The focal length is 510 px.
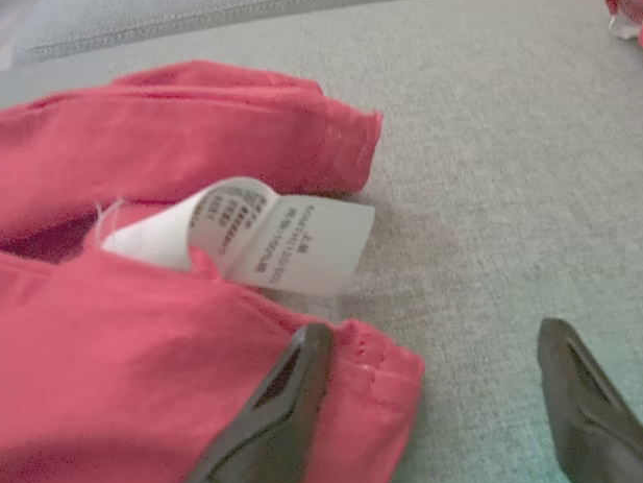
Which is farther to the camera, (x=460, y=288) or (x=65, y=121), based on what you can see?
(x=65, y=121)

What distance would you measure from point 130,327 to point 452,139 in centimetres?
12.8

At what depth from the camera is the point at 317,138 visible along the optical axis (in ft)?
0.465

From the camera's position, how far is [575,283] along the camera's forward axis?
0.416ft

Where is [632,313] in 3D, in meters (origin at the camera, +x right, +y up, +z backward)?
(0.078, -0.018, -0.117)

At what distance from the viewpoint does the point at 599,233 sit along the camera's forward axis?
138 millimetres

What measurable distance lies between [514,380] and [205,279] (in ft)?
0.233

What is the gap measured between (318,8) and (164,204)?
0.442 meters

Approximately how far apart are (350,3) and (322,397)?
0.505 m

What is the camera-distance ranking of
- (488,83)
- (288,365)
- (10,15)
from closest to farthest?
1. (288,365)
2. (488,83)
3. (10,15)

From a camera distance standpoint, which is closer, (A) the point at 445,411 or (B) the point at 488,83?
(A) the point at 445,411

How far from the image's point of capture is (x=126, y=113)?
0.150 meters

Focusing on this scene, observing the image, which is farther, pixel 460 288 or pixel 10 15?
pixel 10 15

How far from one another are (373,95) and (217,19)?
0.363 metres

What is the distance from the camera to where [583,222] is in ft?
0.466

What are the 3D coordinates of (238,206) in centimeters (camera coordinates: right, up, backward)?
(-1.7, 0.7, -11.5)

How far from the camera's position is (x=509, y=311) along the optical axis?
0.125 metres

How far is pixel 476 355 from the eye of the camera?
11.8cm

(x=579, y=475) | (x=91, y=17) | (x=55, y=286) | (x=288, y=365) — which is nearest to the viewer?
(x=579, y=475)

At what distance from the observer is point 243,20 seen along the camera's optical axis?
1.745 feet

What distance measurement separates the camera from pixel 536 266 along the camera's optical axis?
134 millimetres

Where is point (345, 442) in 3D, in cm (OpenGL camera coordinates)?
(0.4, -3.8, -9.5)

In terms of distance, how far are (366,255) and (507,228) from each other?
1.67 inches
